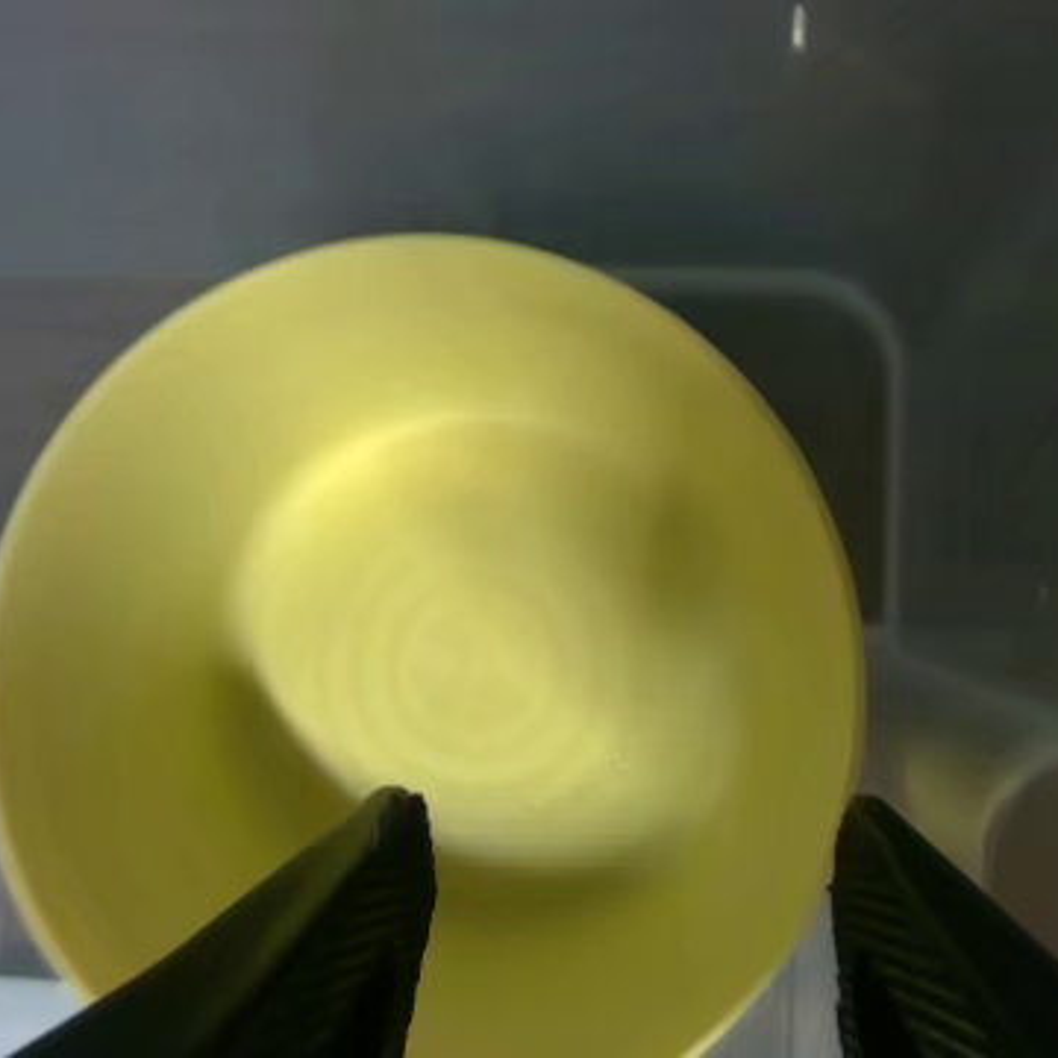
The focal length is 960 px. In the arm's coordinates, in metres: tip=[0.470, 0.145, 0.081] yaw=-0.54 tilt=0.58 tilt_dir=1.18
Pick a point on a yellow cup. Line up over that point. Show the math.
Yellow cup: pixel (424, 553)
Going straight down, the gripper lands at: (659, 794)
Offset right in the image: about -0.042 m
Offset up in the image: about 0.040 m
Image right, in the arm's axes = (cos(yaw), sin(yaw)) = (cos(-0.54), sin(-0.54)) = (0.858, -0.514)
Image up, in the arm's axes = (-sin(yaw), cos(yaw)) = (0.514, 0.858)
Move = offset right * image right + offset up * image up = -0.042 * (0.858, -0.514) + 0.040 * (0.514, 0.858) = (-0.015, 0.056) m
New position = tip + move = (0.470, 0.145) + (-0.015, 0.056) = (0.455, 0.201) m
Length of the move = sqrt((-0.015)^2 + 0.056^2) = 0.058 m
Lined up to begin with (within 0.02 m)? 0.058 >= 0.02, so no
